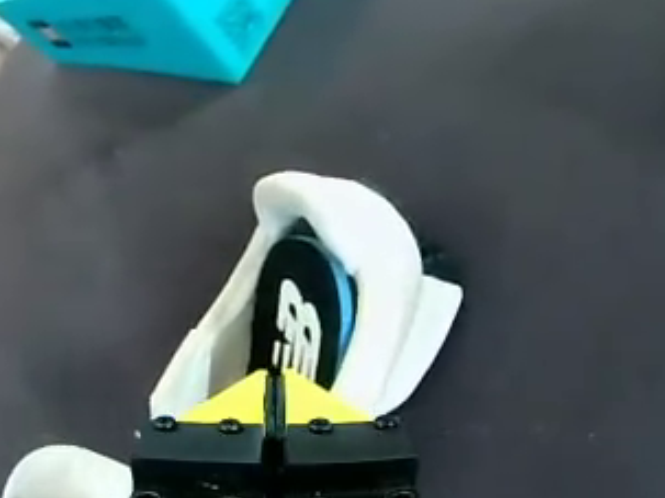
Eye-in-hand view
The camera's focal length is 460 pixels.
In this image, the depth of pixel (420,9) is roughly 31.8 centimeters.
In camera coordinates, pixel (224,95) has a depth of 36.1 centimeters.
From where the picture was taken, pixel (288,257) is about 18.8 centimeters away.
In this image, pixel (200,23) is behind pixel (584,130) by roughly 4.9 centimeters.
